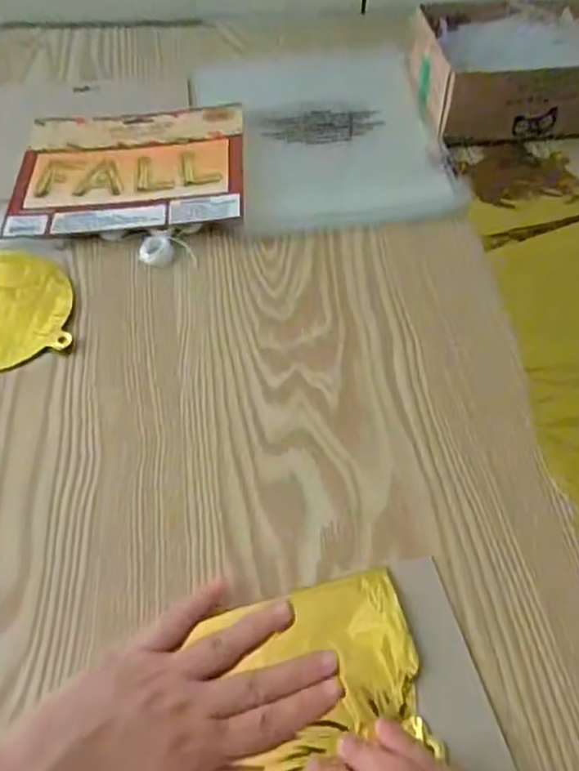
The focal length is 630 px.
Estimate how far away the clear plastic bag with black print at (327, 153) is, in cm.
57.9
